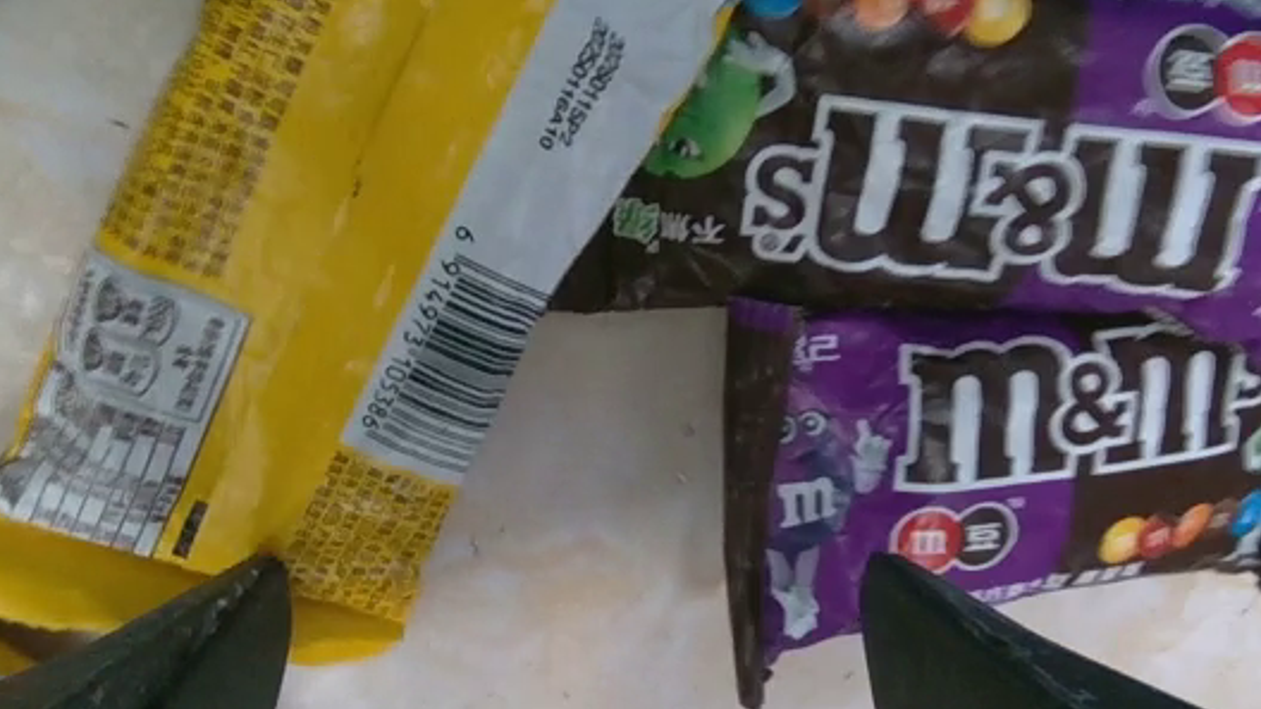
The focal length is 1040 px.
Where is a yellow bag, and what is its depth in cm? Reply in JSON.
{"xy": [471, 3], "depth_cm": 11.6}
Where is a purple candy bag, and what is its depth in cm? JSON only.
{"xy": [963, 139], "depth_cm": 13.8}
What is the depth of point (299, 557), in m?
0.140
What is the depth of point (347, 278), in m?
0.126
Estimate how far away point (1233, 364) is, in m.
0.169
